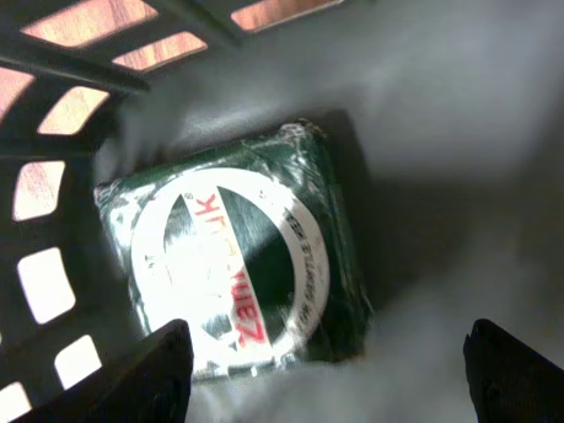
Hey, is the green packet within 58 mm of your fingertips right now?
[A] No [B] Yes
B
